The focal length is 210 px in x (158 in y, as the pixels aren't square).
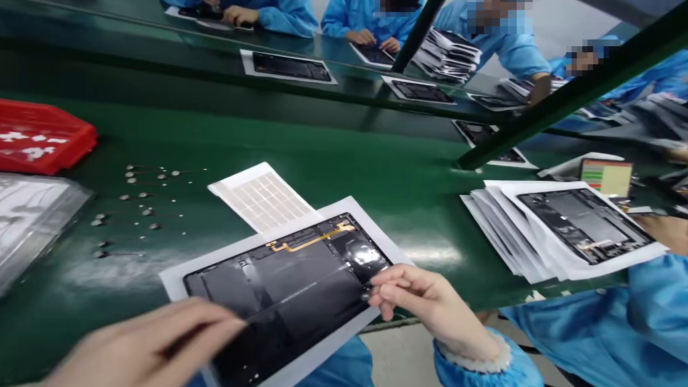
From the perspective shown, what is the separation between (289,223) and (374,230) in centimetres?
13.6

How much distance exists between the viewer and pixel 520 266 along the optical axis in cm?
35.7

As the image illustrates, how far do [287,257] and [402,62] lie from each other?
3.319ft

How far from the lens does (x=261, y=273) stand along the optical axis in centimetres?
27.0

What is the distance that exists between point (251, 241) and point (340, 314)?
0.17m

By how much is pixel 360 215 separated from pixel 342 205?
40 millimetres

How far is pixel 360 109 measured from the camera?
3.313 feet

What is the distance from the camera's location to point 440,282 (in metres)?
0.22

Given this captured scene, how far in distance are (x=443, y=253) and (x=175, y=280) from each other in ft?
1.24

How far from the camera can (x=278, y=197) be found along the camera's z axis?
0.33 m

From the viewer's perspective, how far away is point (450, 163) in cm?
52.8

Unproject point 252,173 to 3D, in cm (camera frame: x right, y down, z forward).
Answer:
(-14.1, -4.2, 31.7)

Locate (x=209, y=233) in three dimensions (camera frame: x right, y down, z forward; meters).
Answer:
(-0.183, 0.071, 0.282)

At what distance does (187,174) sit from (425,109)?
2.391 feet

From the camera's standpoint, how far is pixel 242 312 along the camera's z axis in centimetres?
24.1

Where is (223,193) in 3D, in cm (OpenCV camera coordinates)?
(-17.0, -0.1, 29.2)

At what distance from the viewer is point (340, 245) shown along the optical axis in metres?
0.32

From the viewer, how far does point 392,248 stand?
1.118ft
